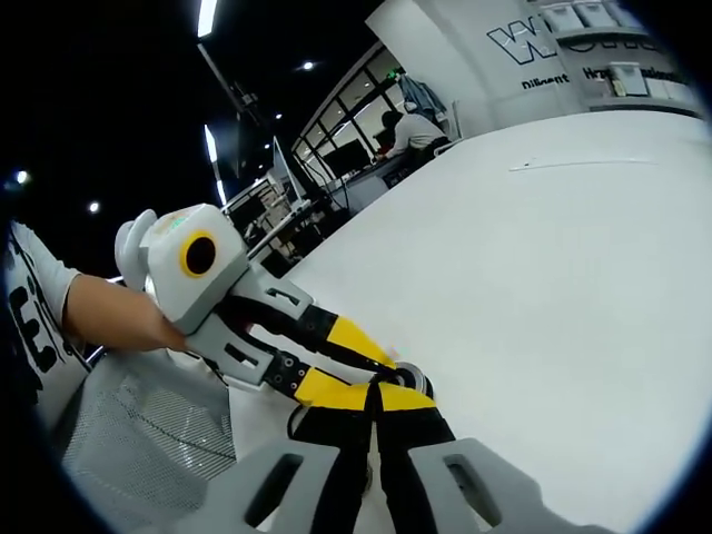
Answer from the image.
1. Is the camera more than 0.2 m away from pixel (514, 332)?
no
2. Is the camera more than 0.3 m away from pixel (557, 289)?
no
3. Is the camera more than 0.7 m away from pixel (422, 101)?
yes
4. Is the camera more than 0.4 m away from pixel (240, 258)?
no
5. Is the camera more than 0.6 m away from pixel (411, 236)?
no
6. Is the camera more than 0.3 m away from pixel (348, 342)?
no
